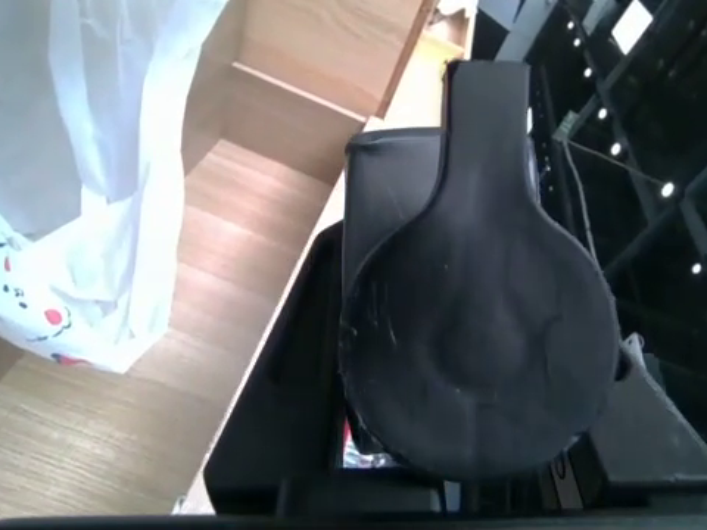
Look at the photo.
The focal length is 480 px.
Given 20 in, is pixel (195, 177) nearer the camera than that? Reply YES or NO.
NO

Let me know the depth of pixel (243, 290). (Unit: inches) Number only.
26.4

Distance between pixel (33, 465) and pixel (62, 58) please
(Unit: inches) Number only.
14.6

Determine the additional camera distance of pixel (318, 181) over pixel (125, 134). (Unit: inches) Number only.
17.5

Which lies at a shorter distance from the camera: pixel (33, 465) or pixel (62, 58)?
pixel (62, 58)

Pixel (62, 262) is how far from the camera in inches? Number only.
16.5

